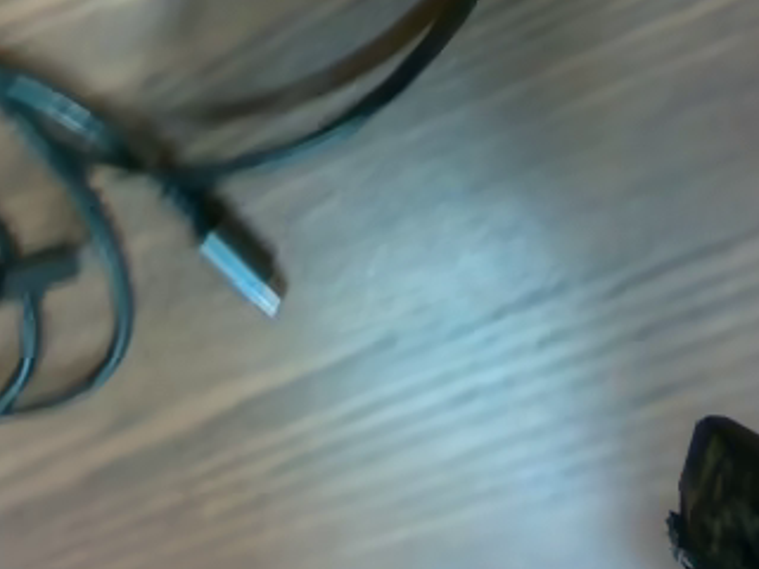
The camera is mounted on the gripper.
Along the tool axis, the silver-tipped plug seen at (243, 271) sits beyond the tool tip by 10.0 cm.
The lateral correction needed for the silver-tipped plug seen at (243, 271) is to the left.
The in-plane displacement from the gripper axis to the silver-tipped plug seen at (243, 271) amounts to 1.8 cm left and 3.5 cm down.
